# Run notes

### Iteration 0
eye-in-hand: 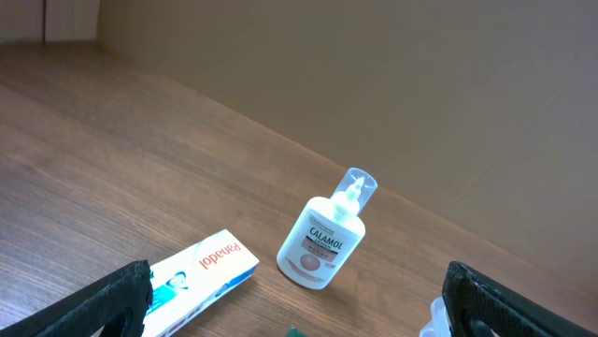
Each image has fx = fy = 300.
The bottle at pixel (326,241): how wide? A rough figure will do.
Around 6 centimetres, I'd say.
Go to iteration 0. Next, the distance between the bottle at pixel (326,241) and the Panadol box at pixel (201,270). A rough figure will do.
Approximately 11 centimetres.

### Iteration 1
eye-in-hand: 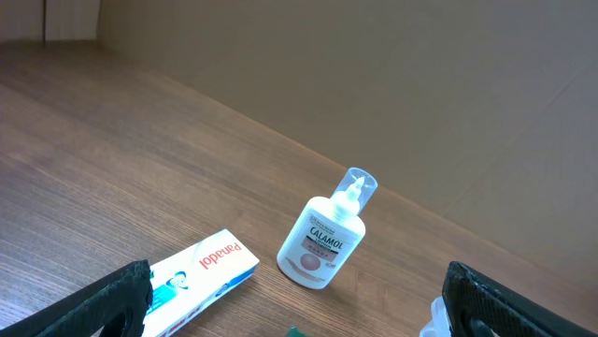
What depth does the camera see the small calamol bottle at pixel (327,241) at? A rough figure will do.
About 29 centimetres.
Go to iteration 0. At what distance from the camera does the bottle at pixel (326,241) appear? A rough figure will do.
Around 29 centimetres.
